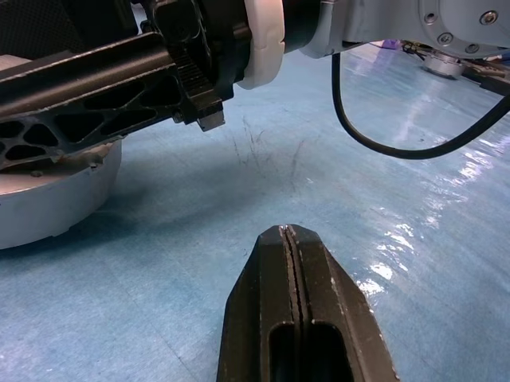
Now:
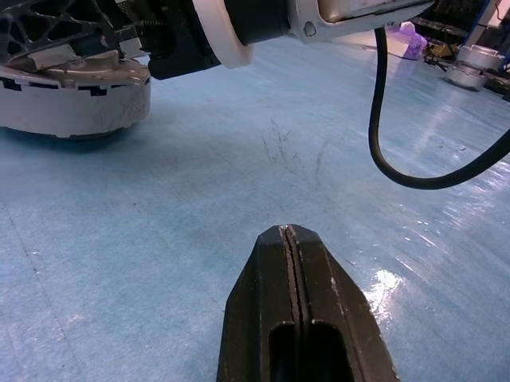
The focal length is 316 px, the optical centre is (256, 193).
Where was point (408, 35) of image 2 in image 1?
hidden
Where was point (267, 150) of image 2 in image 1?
[237, 154]
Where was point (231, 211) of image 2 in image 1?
[194, 229]
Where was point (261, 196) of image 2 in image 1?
[229, 209]
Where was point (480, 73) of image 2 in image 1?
[458, 61]
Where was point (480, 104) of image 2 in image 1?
[458, 93]
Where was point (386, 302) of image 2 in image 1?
hidden
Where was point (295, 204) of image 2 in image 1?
[267, 216]
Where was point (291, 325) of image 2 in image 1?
on the gripper
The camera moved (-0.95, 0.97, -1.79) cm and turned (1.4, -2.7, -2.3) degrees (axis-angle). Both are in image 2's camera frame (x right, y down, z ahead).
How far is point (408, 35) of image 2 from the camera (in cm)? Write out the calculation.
In image 1: hidden, so can't triangulate
Depth: about 73.2 cm
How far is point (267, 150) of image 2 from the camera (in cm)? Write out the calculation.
In image 1: (237, 154)
Lens distortion: small
Corrected for the turn = (237, 154) rotated by (-1.4, 2.7, 2.3) degrees = (253, 161)
Disparity in x = 253 - 267 = -14 px
Pixels from centre = 253 - 256 = -3 px
Depth = (focal length * move right - pixels from centre * move ahead) / disparity = (316 * (-0.95) - (-3) * (-1.79)) / (-14) = (-300.2 - 5.37) / (-14) = -305.57 / (-14) = 21.8 cm
